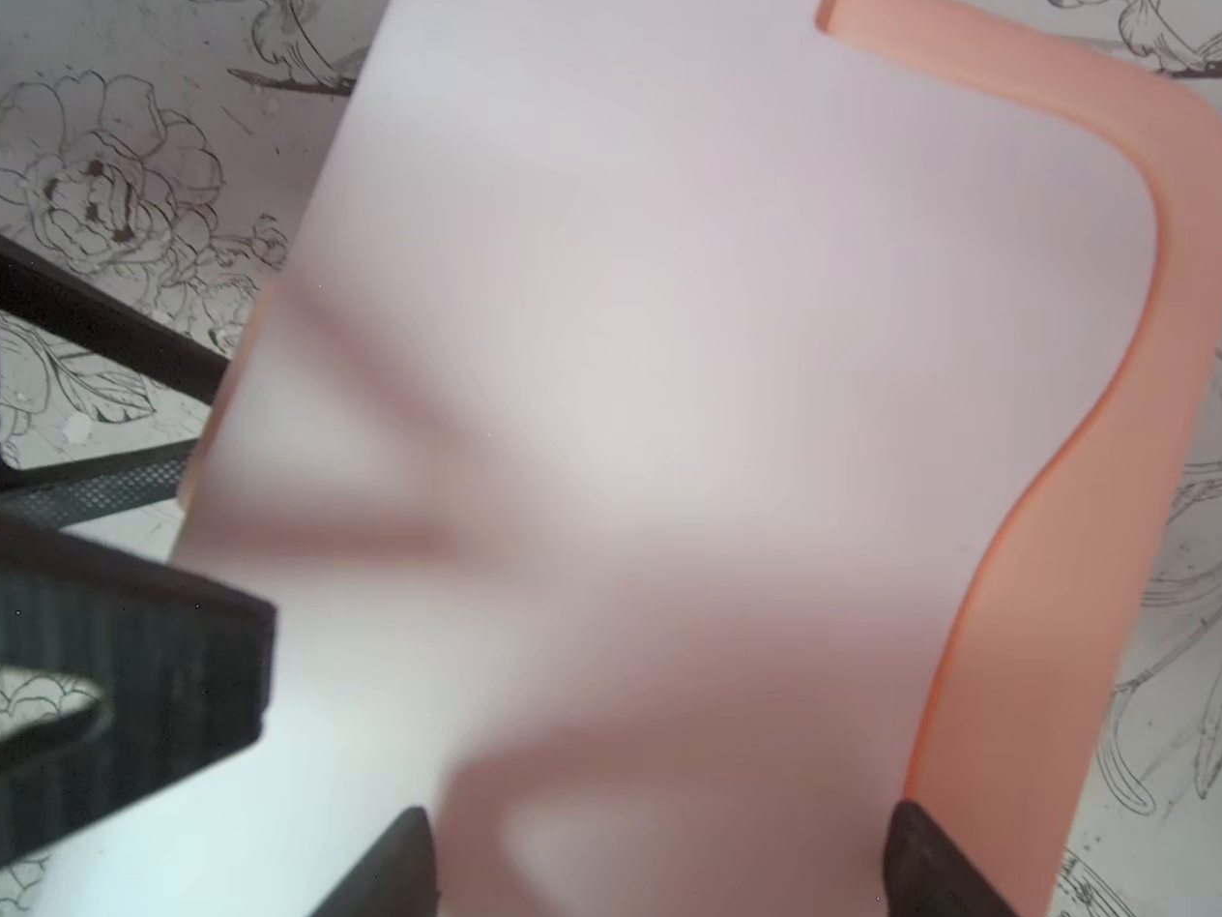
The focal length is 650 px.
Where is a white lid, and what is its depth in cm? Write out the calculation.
Location: (700, 309)
Edge pixels: (210, 428), (1096, 742)
Span in pixels = √((1096 − 210)² + (742 − 428)²) = 940 px
True span ≈ 14.8 cm
Distance from the camera = focal length × true span / span in pixels = 650 × 14.8 / 940 = 10.2 cm
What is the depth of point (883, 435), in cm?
10.2
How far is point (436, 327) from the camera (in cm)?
10.5
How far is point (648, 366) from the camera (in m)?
0.10
